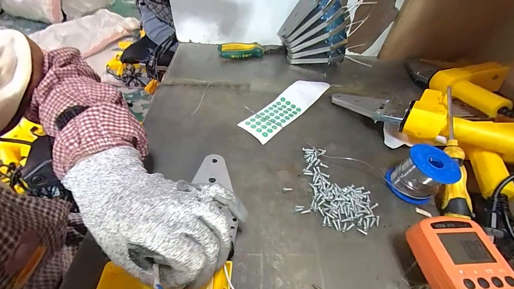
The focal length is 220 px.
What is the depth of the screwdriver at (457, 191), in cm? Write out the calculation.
Edges: (451, 86), (451, 215)
Real span across the line of sight ≈ 19.2 cm
Apparent span = 215 - 86 = 129 px
Distance from the camera = focal length * real span / apparent span = 220 * 19.2 / 129 = 32.7 cm
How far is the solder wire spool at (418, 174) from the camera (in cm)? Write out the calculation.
Edges: (399, 198), (445, 152)
Real span across the line of sight ≈ 9.1 cm
Apparent span = sqrt((445 - 399)^2 + (198 - 152)^2) = 65 px
Distance from the camera = focal length * real span / apparent span = 220 * 9.1 / 65 = 30.8 cm
